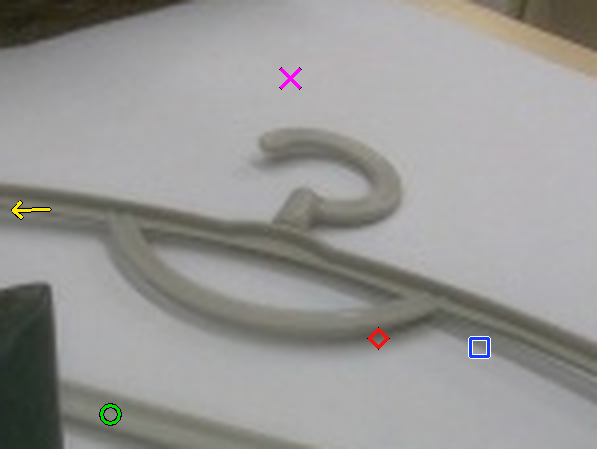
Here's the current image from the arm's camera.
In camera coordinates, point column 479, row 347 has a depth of 11.3 inches.
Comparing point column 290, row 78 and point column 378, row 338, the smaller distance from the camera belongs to point column 378, row 338.
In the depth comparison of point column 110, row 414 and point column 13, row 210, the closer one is point column 110, row 414.
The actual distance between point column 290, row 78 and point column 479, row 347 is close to 8.2 inches.
